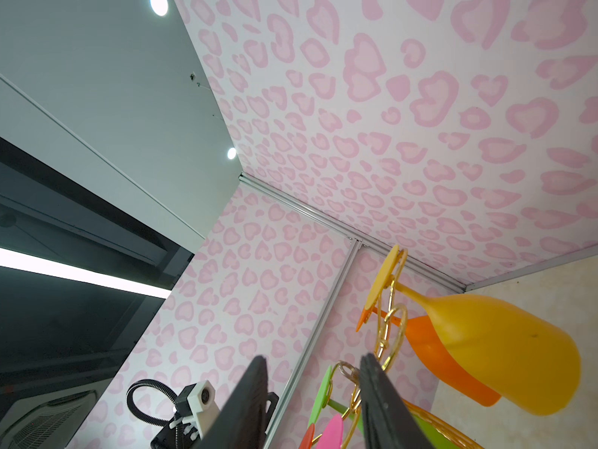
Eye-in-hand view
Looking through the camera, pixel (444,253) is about 0.761m away.
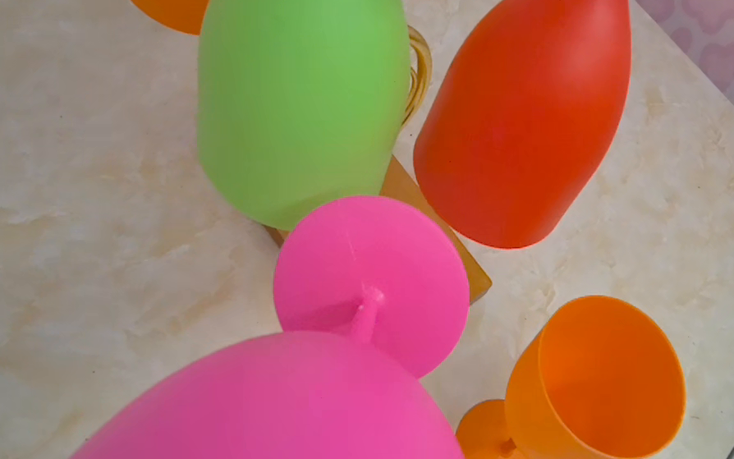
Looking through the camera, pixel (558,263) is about 0.486m away.
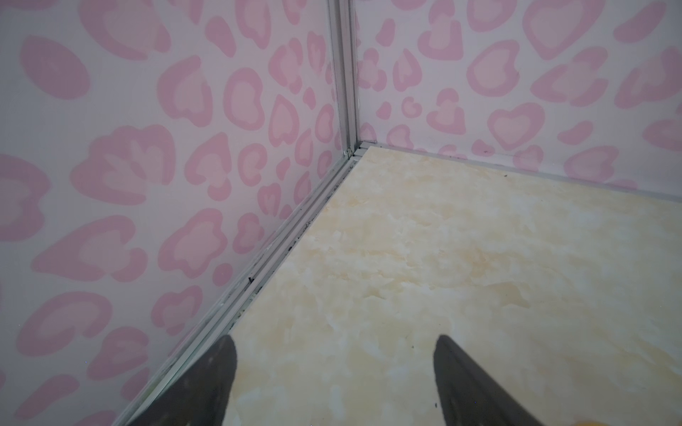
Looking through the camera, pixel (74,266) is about 0.212m away.
